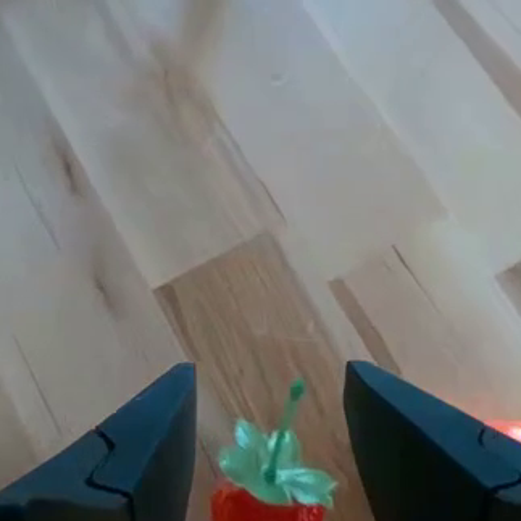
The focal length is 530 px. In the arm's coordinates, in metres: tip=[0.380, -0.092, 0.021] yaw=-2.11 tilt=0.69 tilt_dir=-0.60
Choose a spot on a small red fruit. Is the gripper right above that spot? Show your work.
Small red fruit: at (266, 513)
Where the gripper would land: (265, 394)
Error right in the picture ≈ -0.002 m
Error up in the picture ≈ -0.027 m
Picture right, in the arm's axes = (cos(yaw), sin(yaw)) = (cos(-2.11), sin(-2.11)) = (-0.513, -0.858)
Picture up, in the arm's axes = (-sin(yaw), cos(yaw)) = (0.858, -0.513)
Move = error right × picture right + error up × picture up = -0.002 × (-0.513, -0.858) + (-0.027) × (0.858, -0.513) = (-0.022, 0.016) m
Target = tip + move = (0.380, -0.092) + (-0.022, 0.016) = (0.358, -0.076) m
Distance to move = √((-0.022)² + 0.016²) = 0.027 m
Lined up (within 0.02 m)? 0.027 ≥ 0.02, so no
